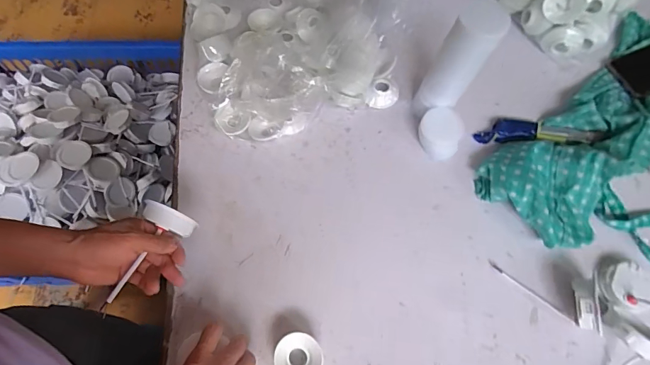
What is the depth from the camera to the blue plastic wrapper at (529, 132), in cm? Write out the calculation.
Edge pixels: (472, 135), (602, 135)
True size parallel to the image plane ≈ 20.1 cm
Apparent size = 602 − 472 = 130 px
Focal length ≈ 400 px
Depth = focal length × true size / apparent size = 400 × 20.1 / 130 = 61.8 cm
